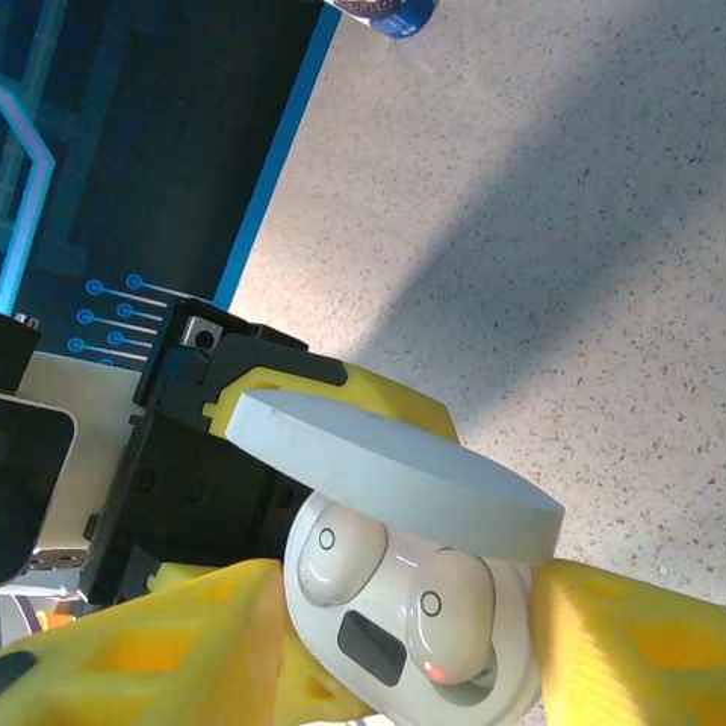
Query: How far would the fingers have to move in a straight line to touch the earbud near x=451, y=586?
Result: Around 0.008m to the earbud near x=451, y=586.
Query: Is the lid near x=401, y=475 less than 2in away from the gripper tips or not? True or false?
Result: true
